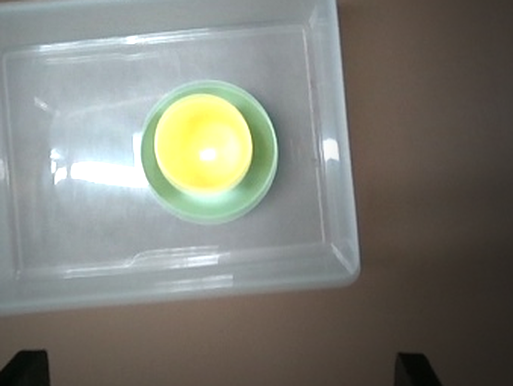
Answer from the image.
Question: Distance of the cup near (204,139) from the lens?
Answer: 51.4 cm

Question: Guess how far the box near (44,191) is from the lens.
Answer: 55.6 cm

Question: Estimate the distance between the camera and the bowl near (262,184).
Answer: 51.9 cm

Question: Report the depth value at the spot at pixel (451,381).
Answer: 55.1 cm

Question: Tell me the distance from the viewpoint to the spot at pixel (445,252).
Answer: 55.1 cm

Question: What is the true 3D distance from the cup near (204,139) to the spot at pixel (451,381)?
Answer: 31.9 cm

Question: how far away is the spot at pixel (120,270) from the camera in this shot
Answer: 55.6 cm

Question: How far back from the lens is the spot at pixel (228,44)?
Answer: 55.2 cm

